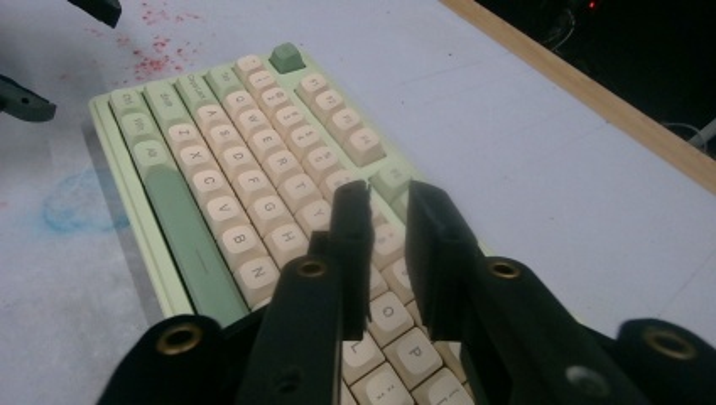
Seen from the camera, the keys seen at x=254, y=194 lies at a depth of 18.0 centimetres.
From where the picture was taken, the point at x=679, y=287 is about 22.7 centimetres away.
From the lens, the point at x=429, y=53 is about 35.6 centimetres away.
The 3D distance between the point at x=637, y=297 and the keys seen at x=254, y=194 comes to 22.9 centimetres.
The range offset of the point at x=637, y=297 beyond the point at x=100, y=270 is 4.3 centimetres.
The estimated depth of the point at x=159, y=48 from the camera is 28.8 centimetres.
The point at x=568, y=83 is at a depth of 39.6 centimetres.
